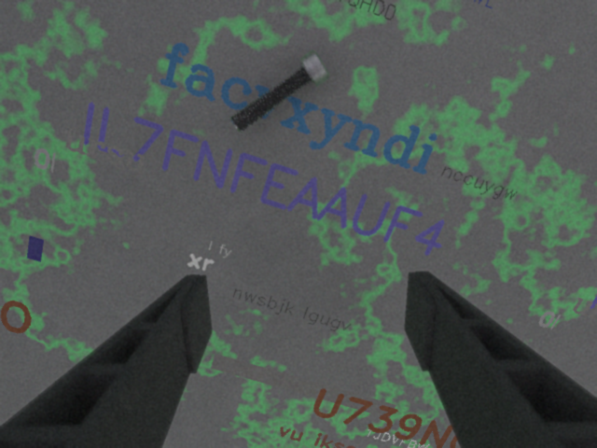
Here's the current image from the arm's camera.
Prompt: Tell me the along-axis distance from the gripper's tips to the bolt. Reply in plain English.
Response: About 2.7 cm, forward only.

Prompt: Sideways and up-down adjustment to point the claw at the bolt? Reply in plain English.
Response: Roughly 1.0 cm to the left and 5.3 cm up.

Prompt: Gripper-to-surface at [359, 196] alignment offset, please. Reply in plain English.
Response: 1.8 cm to the right and 2.1 cm up should do it.

